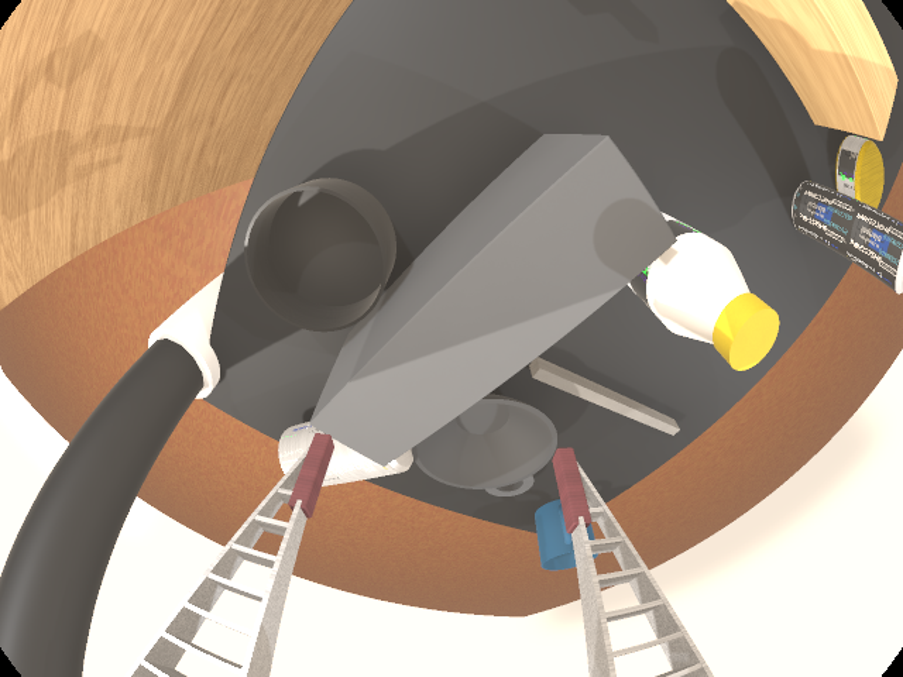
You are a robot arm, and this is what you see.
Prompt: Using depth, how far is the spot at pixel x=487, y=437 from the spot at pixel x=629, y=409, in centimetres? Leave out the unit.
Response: 14

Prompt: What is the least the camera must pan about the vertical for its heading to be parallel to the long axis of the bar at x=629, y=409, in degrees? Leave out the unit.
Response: 64

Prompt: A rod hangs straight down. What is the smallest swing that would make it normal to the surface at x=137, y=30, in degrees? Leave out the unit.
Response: 90

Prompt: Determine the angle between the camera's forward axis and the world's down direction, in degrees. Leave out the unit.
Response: 33

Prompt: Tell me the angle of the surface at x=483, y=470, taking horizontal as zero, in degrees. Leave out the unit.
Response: 52

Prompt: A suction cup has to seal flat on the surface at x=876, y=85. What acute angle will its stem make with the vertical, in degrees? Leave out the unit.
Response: 0

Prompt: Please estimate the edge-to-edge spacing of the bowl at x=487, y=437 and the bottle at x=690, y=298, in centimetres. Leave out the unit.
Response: 11

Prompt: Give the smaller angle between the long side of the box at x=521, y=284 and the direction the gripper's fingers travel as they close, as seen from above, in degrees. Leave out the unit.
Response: 50

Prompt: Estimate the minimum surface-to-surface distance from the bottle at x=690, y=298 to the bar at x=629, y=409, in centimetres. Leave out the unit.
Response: 10

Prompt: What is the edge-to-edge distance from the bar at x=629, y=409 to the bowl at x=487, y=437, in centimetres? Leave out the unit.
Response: 2

